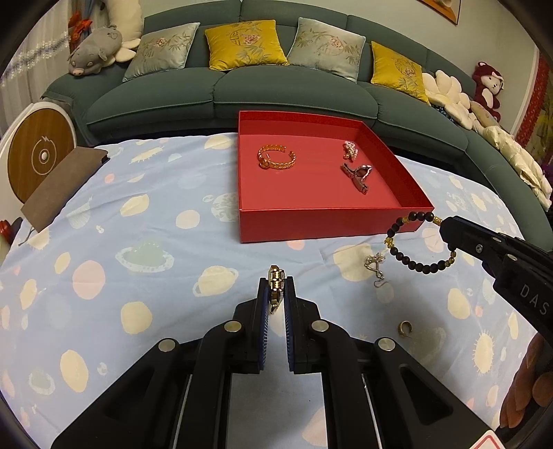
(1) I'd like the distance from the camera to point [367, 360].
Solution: 63 mm
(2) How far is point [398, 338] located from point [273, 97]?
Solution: 840 mm
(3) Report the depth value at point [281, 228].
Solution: 208 mm
